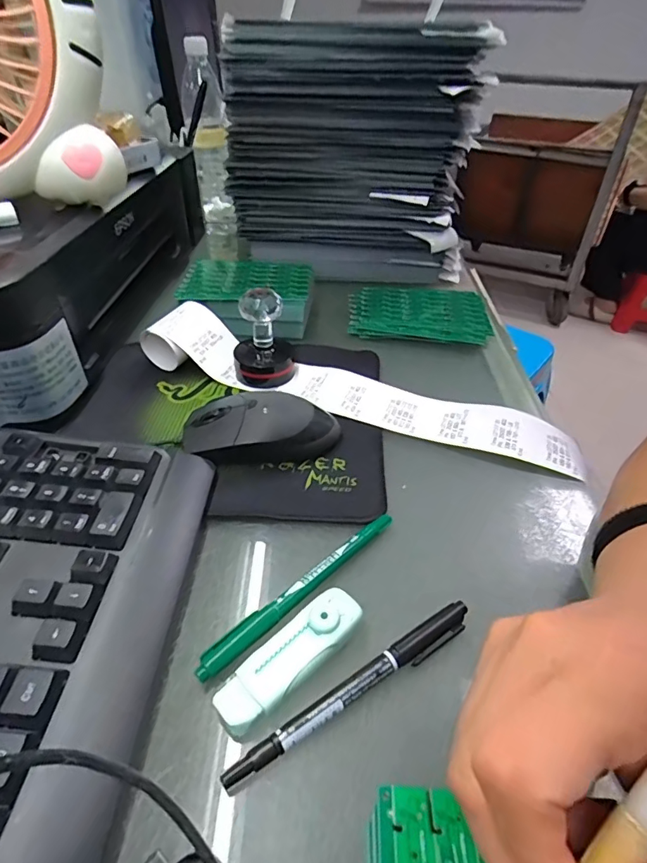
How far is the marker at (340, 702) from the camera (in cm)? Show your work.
Edge pixels: (224, 787), (467, 609)
Physical span across the view ≈ 14.5 cm
Span in pixels = √((467 − 224)² + (787 − 609)²) = 301 px
Focal length ≈ 470 px
Distance from the camera = focal length × physical span / span in pixels = 470 × 14.5 / 301 = 22.6 cm
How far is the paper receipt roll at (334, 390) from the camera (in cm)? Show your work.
Edge pixels: (141, 334), (580, 455)
Physical span across the view ≈ 38.3 cm
Span in pixels = √((580 − 141)² + (455 − 334)²) = 455 px
Distance from the camera = focal length × physical span / span in pixels = 470 × 38.3 / 455 = 39.6 cm
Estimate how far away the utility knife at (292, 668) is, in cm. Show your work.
Edge pixels: (220, 721), (354, 599)
Physical span across the view ≈ 9.0 cm
Span in pixels = √((354 − 220)² + (721 − 599)²) = 181 px
Distance from the camera = focal length × physical span / span in pixels = 470 × 9.0 / 181 = 23.4 cm
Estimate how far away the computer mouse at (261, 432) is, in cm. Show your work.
Edge pixels: (183, 429), (339, 424)
Physical span across the view ≈ 11.6 cm
Span in pixels = √((339 − 183)² + (429 − 424)²) = 156 px
Distance from the camera = focal length × physical span / span in pixels = 470 × 11.6 / 156 = 34.9 cm
